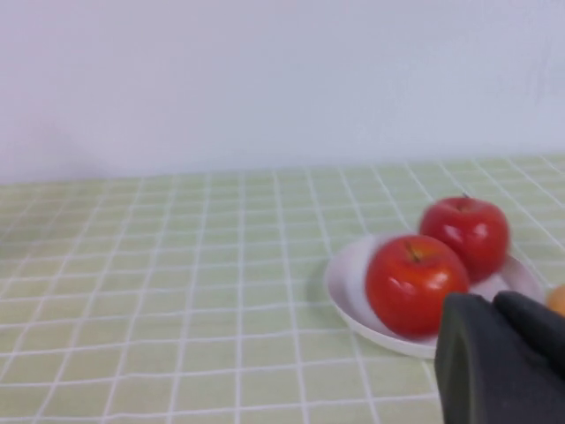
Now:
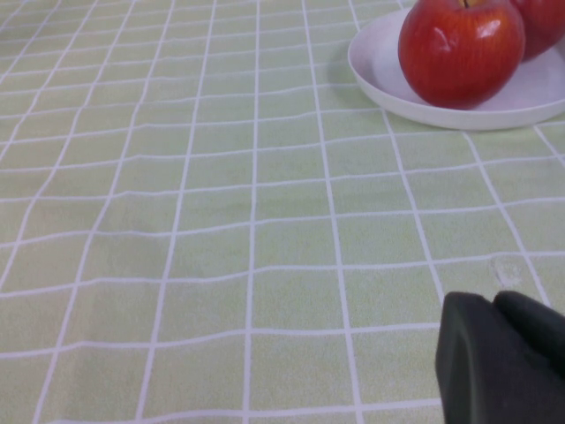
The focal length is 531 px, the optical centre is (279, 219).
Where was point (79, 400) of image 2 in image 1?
out of view
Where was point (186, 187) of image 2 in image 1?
[175, 409]
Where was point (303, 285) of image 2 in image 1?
out of view
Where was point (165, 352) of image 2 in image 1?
out of view
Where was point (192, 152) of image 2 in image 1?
[181, 371]
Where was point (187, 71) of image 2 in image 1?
[179, 282]
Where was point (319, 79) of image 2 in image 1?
[295, 297]
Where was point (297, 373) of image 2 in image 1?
out of view
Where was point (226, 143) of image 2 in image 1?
[212, 361]
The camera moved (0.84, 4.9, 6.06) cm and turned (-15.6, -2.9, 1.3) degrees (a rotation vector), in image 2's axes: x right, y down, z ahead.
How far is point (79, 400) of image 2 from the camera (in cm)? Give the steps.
Same point in image 1: out of view, so can't triangulate
Estimated depth ≈ 23.8 cm
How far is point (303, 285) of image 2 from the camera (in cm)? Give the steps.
Same point in image 1: out of view, so can't triangulate
Estimated depth ≈ 27.4 cm
